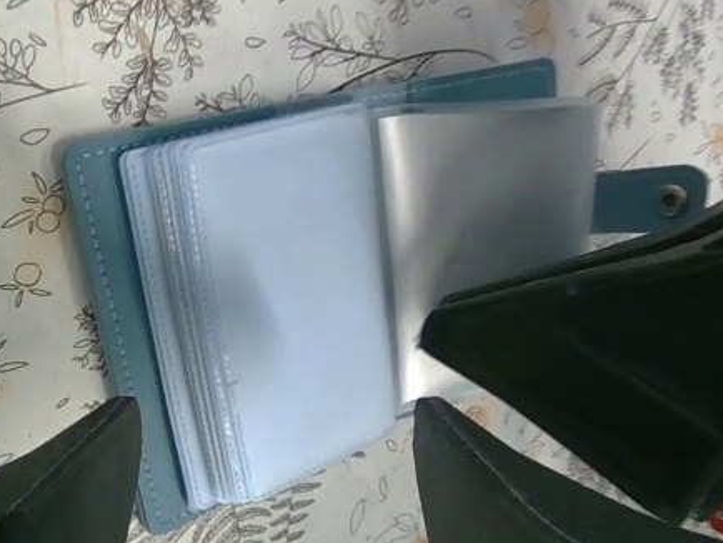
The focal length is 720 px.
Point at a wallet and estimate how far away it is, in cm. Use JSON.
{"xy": [205, 212], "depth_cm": 16.9}
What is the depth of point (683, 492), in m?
0.17
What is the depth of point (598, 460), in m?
0.18
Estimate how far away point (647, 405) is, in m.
0.17
